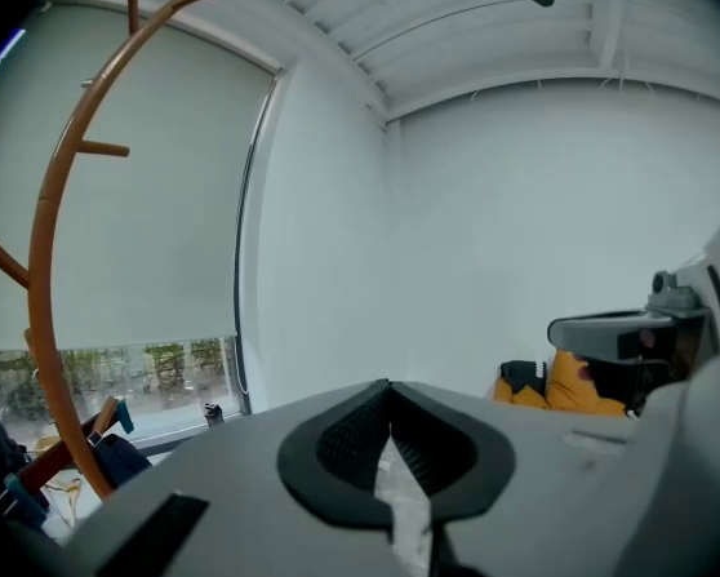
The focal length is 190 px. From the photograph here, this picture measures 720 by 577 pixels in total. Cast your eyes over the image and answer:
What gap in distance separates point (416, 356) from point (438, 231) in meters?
1.010

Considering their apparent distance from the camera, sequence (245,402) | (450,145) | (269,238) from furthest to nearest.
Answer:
(450,145) → (245,402) → (269,238)

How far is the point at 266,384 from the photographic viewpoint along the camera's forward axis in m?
0.770

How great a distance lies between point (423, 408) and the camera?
7.3 cm

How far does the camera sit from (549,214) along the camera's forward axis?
0.905 m

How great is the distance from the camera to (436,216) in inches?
54.08

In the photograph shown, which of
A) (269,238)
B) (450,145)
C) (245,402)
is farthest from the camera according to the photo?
(450,145)

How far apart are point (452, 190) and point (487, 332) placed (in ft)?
3.598

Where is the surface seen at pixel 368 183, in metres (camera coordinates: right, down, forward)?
(0.052, -0.795, 1.371)

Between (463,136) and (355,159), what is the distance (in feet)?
3.047

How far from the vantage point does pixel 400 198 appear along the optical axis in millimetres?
1539

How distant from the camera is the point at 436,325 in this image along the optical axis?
1.386 meters

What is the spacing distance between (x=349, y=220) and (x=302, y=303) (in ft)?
2.008

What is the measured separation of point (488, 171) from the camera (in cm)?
112.6

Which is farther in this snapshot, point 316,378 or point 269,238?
point 316,378

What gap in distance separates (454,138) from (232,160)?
63.22 inches

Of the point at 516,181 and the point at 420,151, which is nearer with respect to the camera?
the point at 516,181

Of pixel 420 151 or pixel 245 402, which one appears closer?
pixel 245 402

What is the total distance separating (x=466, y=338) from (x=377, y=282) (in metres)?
0.779

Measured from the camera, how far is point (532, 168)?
93.7 cm

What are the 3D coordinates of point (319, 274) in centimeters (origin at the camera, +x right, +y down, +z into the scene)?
(-21.5, -7.4, 102.1)

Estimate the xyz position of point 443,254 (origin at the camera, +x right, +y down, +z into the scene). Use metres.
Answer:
(0.617, -0.252, 1.353)

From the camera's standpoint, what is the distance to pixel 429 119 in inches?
53.89
